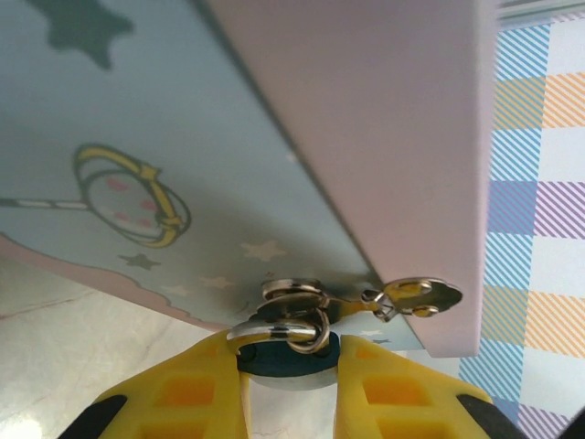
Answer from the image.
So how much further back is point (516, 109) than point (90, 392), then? 19.0 inches
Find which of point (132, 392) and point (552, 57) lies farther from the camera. Point (552, 57)
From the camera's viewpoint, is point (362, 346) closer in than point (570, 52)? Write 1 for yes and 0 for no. 1
